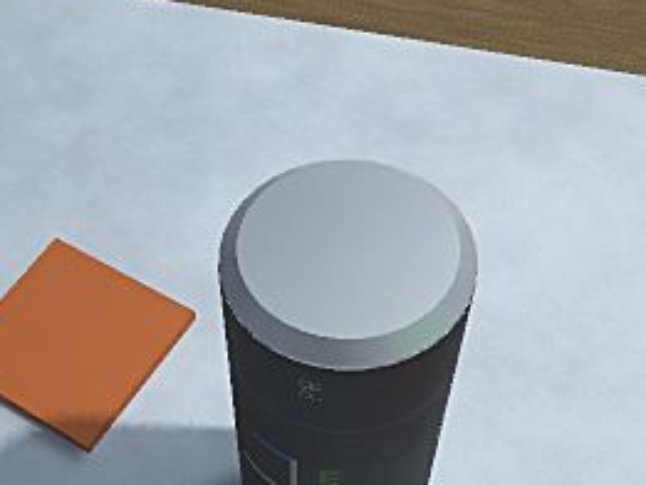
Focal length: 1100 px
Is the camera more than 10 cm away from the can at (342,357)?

yes

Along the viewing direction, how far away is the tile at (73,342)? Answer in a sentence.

Seen from the camera, the tile at (73,342) lies at a depth of 36.2 cm.

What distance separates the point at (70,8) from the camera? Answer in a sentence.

Relative to the camera, the point at (70,8) sits at a depth of 46.7 cm.

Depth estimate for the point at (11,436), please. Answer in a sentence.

The point at (11,436) has a depth from the camera of 34.6 cm.

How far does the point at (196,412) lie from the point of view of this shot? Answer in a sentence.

The camera depth at the point at (196,412) is 35.3 cm.

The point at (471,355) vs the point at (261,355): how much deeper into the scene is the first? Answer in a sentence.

In this image, the point at (471,355) is behind the point at (261,355) by roughly 14.5 cm.

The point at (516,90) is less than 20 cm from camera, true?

no

